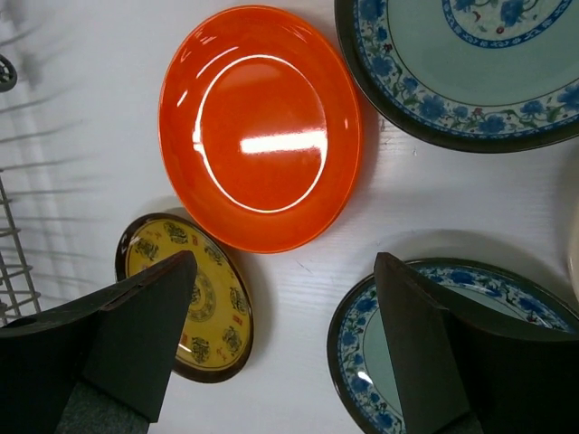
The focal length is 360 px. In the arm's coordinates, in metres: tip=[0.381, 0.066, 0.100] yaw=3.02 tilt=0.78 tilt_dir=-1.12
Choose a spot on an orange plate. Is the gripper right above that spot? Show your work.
Orange plate: pixel (260, 124)
Going straight down, the gripper lands at: (351, 217)
Error right in the image ≈ -0.062 m
Error up in the image ≈ 0.057 m
Image right, in the arm's axes = (cos(yaw), sin(yaw)) = (cos(3.02), sin(3.02)) = (-0.993, 0.121)
Image up, in the arm's axes = (-sin(yaw), cos(yaw)) = (-0.121, -0.993)
Move = error right * image right + error up * image up = -0.062 * (-0.993, 0.121) + 0.057 * (-0.121, -0.993) = (0.055, -0.064) m
Target = tip + move = (0.381, 0.066) + (0.055, -0.064) = (0.436, 0.002) m
Length of the move = sqrt(0.055^2 + (-0.064)^2) = 0.084 m
Lined up (within 0.02 m)? 0.084 >= 0.02, so no
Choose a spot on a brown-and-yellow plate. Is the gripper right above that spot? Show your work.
Brown-and-yellow plate: pixel (213, 350)
Going straight down, the gripper lands at: (351, 217)
Error right in the image ≈ -0.119 m
Error up in the image ≈ -0.131 m
Image right, in the arm's axes = (cos(yaw), sin(yaw)) = (cos(3.02), sin(3.02)) = (-0.993, 0.121)
Image up, in the arm's axes = (-sin(yaw), cos(yaw)) = (-0.121, -0.993)
Move = error right * image right + error up * image up = -0.119 * (-0.993, 0.121) + (-0.131) * (-0.121, -0.993) = (0.134, 0.116) m
Target = tip + move = (0.381, 0.066) + (0.134, 0.116) = (0.515, 0.182) m
Length of the move = sqrt(0.134^2 + 0.116^2) = 0.177 m
Lined up (within 0.02 m)? 0.177 >= 0.02, so no
